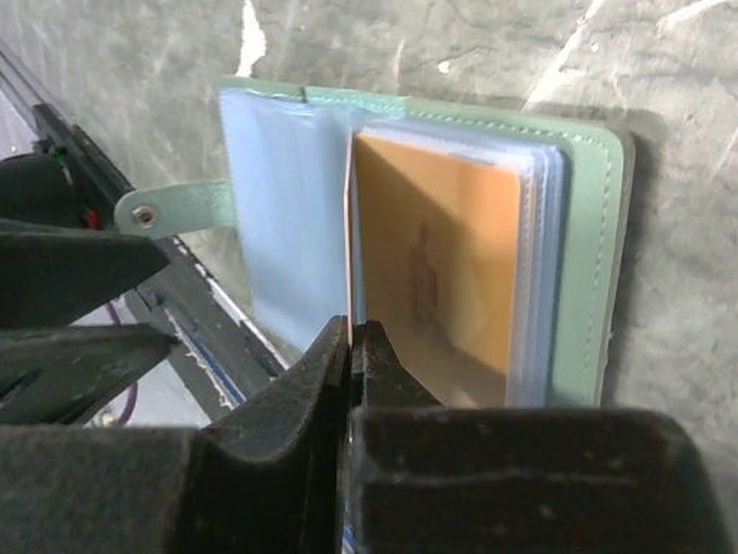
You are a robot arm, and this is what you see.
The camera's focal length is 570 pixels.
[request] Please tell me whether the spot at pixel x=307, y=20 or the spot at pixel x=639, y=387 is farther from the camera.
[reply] spot at pixel x=307, y=20
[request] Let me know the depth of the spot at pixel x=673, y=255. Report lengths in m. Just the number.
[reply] 0.102
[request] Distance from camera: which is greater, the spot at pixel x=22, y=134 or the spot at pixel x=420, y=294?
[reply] spot at pixel x=22, y=134
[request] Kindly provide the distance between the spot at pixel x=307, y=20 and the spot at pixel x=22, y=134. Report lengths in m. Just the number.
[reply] 0.547
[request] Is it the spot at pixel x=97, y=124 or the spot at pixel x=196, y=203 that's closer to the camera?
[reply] spot at pixel x=196, y=203
